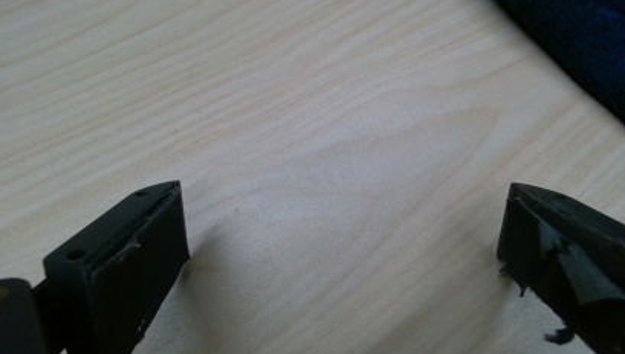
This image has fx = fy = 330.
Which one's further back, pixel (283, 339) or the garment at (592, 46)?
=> garment at (592, 46)
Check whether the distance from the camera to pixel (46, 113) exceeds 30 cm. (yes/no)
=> No.
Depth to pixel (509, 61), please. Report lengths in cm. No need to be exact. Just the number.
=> 14
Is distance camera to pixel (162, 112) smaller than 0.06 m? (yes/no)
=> No.
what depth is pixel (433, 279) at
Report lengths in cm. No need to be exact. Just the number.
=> 10
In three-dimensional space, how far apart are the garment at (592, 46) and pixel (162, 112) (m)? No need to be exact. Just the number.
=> 0.17
